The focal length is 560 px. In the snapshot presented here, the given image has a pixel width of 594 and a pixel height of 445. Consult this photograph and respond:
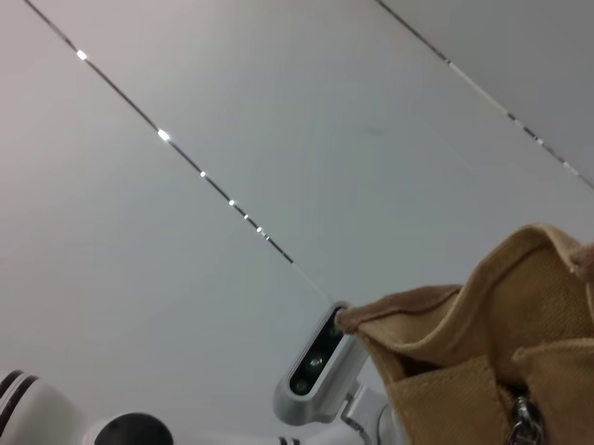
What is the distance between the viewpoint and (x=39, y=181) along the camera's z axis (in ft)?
2.809

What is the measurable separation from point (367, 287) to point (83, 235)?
428 mm

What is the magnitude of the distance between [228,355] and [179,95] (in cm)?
41.4

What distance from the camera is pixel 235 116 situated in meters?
0.890

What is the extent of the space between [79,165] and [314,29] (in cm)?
43.1

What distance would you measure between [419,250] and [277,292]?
0.221m

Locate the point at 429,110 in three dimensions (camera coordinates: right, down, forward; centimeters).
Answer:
(20.0, -18.0, 89.6)

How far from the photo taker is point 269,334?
813mm

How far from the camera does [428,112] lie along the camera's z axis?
89.5cm

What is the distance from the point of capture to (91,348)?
799mm

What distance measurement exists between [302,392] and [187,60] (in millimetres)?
694

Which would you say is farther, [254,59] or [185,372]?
[254,59]

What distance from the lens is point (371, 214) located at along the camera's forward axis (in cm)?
85.8

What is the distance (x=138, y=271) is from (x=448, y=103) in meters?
0.545

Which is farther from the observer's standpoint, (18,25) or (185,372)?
(18,25)

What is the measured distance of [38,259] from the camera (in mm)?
827

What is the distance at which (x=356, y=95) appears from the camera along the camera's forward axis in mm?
900

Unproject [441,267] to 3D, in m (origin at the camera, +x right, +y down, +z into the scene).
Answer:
(0.207, 0.066, 0.842)

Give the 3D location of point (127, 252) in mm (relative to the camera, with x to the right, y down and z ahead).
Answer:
(-260, 43, 835)

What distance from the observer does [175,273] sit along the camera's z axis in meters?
0.830
